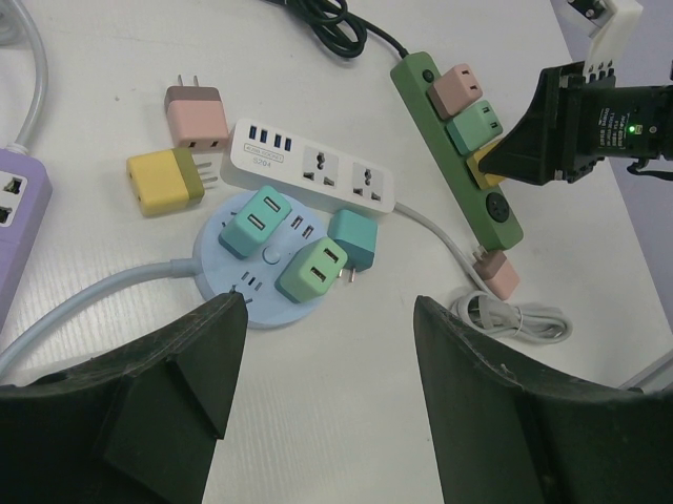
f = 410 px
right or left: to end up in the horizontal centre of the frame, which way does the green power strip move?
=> left
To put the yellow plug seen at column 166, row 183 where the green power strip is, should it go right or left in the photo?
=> right
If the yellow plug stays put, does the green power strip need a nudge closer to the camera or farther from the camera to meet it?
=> closer
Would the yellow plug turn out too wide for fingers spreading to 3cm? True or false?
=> true
